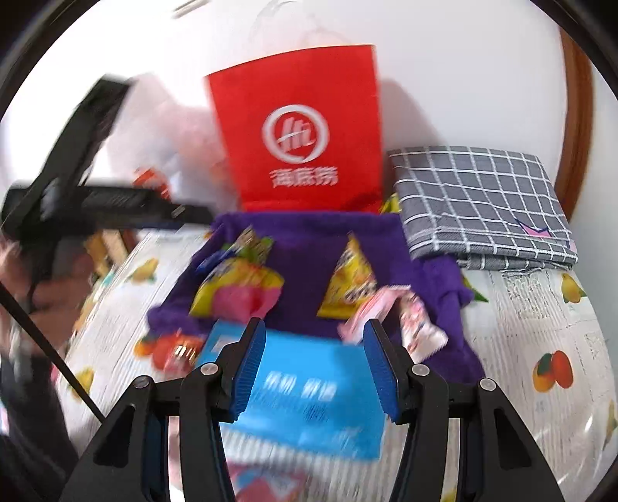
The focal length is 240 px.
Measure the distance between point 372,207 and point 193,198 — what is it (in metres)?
0.292

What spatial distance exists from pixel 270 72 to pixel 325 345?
0.311 meters

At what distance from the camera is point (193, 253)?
0.379 meters

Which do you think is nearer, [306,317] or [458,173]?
[306,317]

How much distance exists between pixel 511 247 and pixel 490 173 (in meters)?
0.170

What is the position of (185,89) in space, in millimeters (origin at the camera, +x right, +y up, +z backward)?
(-269, 365, -346)

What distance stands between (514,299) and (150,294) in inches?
21.14

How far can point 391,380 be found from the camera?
0.242 feet

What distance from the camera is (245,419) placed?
0.134 meters

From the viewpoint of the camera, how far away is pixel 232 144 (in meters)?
0.305

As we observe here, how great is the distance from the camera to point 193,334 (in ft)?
0.775

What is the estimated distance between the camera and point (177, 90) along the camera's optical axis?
13.64 inches

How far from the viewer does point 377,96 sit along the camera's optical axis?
23.1 centimetres

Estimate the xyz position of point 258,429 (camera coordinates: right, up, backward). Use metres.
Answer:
(-0.037, -0.113, -0.128)

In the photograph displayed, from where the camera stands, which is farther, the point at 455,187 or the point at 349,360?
the point at 455,187

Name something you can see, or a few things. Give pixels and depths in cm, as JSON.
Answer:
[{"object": "blue tissue pack", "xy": [309, 393], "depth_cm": 14.3}, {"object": "yellow packet", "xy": [351, 285], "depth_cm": 23.8}]

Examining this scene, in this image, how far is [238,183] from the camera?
35.6 centimetres

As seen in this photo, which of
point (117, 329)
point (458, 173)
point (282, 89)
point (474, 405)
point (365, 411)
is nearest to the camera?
point (474, 405)
